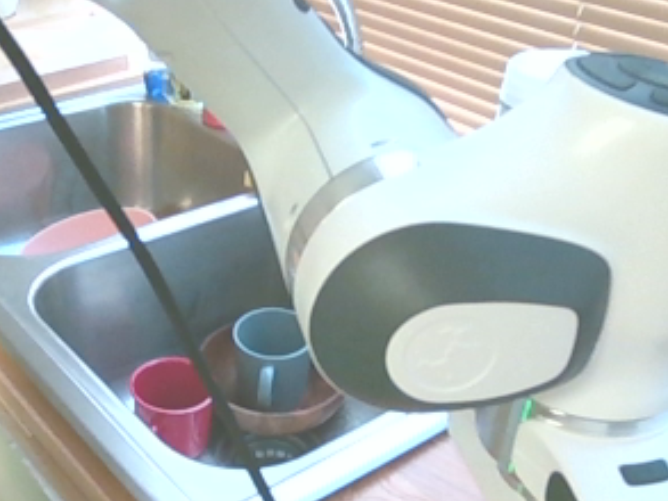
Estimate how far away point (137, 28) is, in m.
0.356
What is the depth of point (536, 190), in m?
0.309
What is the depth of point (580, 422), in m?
0.369
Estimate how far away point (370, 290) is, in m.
0.308
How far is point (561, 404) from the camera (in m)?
0.368
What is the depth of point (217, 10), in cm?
35.3
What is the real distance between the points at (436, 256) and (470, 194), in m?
0.027
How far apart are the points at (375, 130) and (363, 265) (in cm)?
7.8
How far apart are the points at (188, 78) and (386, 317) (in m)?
0.142
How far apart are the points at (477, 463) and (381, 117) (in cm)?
21.6
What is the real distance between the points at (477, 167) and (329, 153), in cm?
6.8
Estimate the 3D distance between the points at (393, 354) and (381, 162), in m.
0.074
